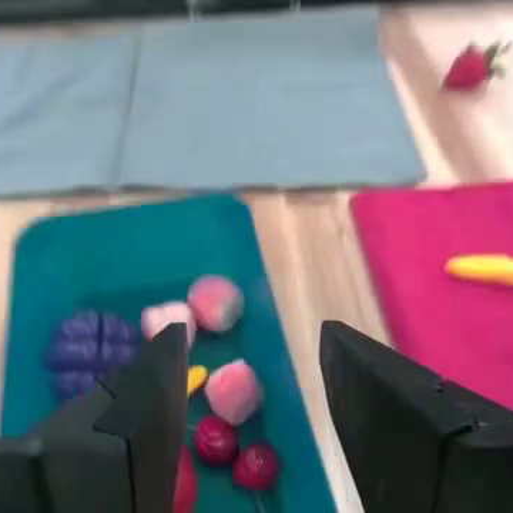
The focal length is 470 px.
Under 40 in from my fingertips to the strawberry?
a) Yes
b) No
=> a)
